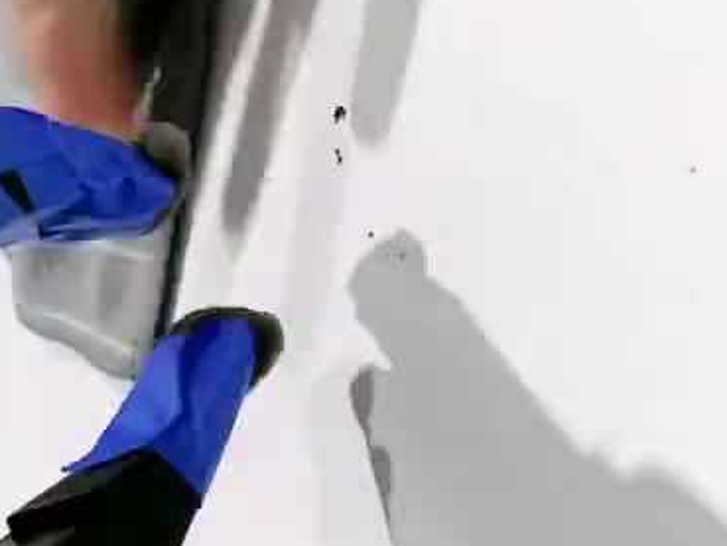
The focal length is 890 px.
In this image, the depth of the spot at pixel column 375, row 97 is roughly 0.163 m.
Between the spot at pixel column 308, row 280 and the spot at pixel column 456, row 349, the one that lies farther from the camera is the spot at pixel column 308, row 280.
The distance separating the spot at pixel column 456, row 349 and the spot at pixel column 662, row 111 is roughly 0.047 m.
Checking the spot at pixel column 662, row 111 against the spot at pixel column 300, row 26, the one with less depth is the spot at pixel column 662, row 111.
